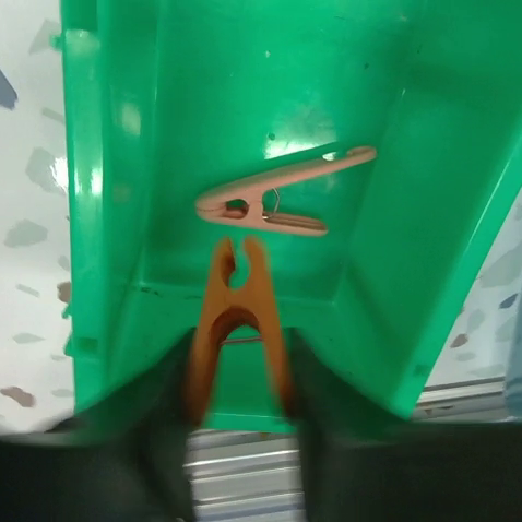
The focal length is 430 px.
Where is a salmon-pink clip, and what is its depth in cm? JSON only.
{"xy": [214, 210], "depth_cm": 18.0}
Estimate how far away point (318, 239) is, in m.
0.200
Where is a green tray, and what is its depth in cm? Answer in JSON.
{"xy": [194, 95], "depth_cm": 16.8}
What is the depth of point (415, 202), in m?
0.148
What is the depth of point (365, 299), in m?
0.175
